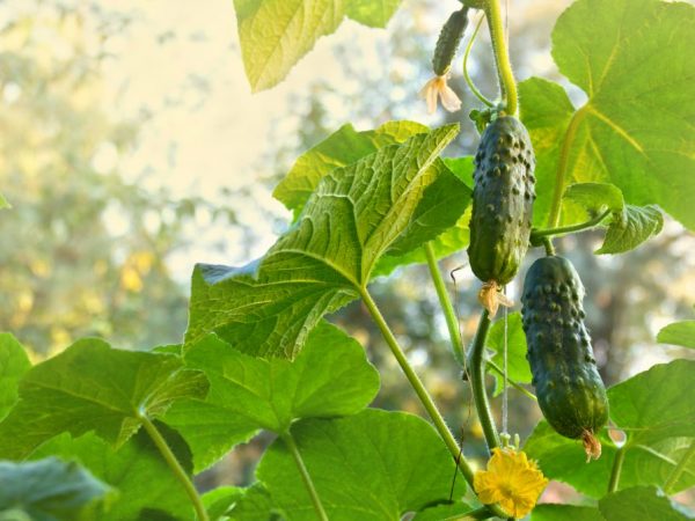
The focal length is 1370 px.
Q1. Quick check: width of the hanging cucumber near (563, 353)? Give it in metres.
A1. 0.031 metres, roughly.

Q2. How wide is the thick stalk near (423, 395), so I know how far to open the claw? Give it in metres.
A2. Maybe 0.005 metres.

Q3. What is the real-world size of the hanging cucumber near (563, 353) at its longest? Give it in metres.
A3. I make the hanging cucumber near (563, 353) about 0.103 metres.

